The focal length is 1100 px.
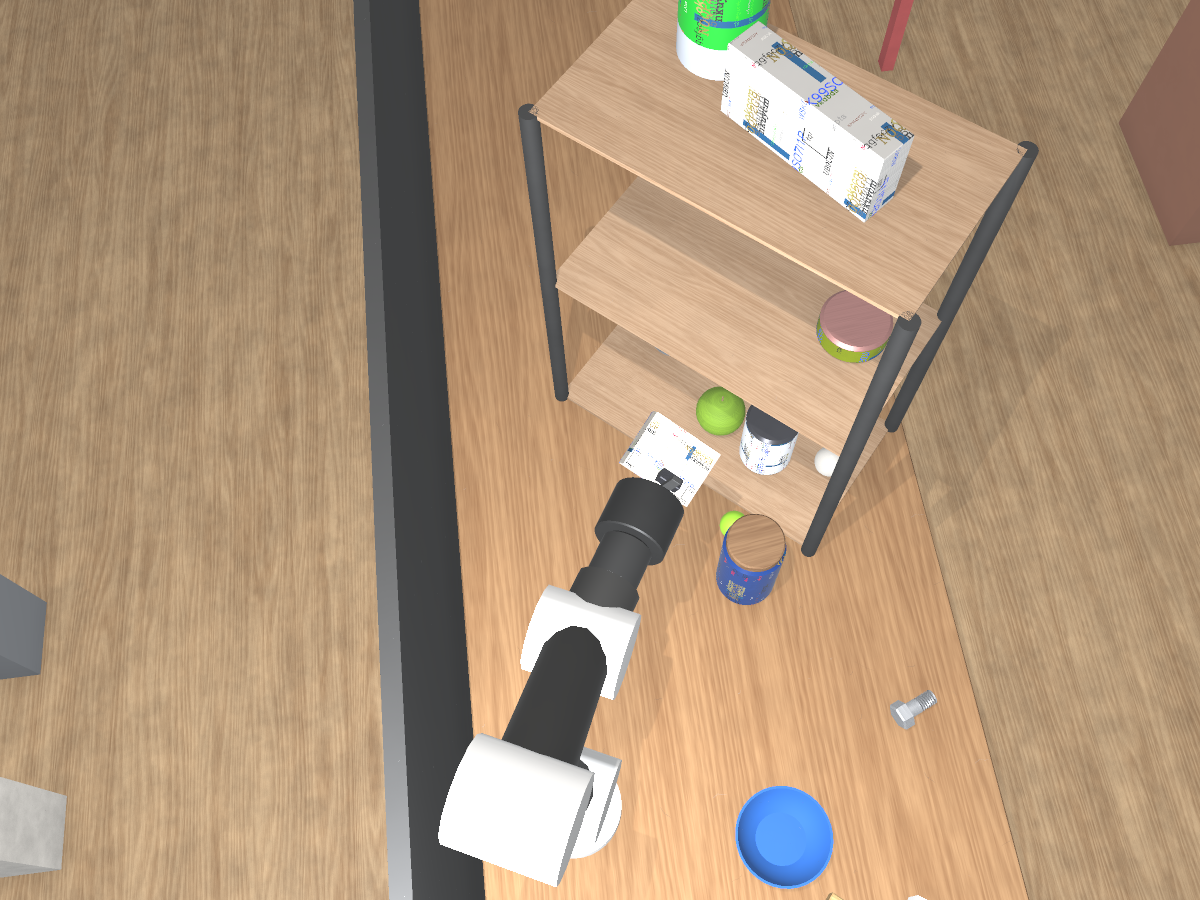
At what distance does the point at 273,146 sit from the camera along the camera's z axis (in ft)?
8.981

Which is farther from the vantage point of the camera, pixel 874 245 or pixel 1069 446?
pixel 1069 446

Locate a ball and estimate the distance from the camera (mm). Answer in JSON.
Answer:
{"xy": [825, 462], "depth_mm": 1526}

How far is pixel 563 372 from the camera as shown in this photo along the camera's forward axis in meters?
1.550

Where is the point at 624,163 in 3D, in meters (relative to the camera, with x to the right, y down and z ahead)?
(0.023, -0.274, 1.053)

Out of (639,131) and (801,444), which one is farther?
(801,444)

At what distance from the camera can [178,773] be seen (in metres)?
2.104

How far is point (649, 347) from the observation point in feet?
5.425

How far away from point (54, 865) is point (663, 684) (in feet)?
4.262

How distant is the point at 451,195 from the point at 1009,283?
4.554 feet

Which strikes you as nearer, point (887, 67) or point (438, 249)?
point (438, 249)

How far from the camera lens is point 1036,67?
9.140ft

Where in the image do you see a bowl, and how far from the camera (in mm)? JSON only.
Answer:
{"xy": [784, 837], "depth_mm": 1360}

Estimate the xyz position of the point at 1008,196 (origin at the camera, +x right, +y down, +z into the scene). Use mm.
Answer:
(407, -253, 1098)

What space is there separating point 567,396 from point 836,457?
39.8 cm

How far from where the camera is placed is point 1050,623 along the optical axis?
218.6 cm

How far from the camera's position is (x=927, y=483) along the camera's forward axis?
91.26 inches

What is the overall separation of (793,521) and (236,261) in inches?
64.66

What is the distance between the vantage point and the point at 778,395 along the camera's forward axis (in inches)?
50.39
